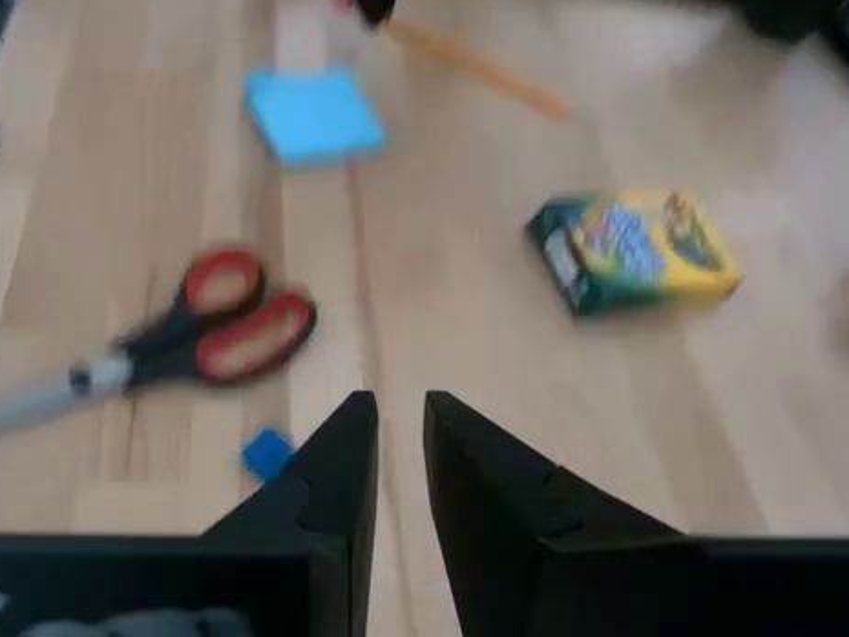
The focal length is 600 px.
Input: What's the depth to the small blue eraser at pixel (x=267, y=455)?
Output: Somewhere near 26.4 centimeters.
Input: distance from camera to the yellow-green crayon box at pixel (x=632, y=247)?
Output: About 34.3 centimeters from the camera.
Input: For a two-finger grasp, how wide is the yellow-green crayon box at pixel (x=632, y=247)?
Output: 10.6 centimeters or so.
